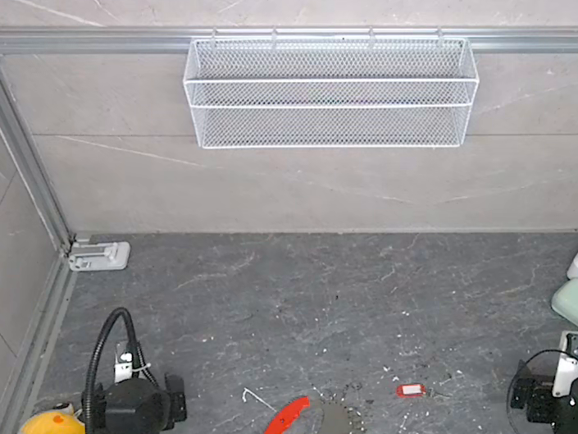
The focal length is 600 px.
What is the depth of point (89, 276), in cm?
117.0
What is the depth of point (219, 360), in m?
1.043
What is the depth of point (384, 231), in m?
1.249
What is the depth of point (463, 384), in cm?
101.2
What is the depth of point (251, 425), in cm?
96.5
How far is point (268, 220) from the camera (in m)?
1.251
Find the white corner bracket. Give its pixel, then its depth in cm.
(87, 255), 117.7 cm
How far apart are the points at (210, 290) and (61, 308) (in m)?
0.288
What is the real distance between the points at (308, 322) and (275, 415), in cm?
19.7
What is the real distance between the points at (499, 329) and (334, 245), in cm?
36.5
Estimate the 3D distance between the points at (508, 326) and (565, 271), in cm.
18.8
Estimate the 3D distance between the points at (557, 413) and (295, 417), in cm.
39.6
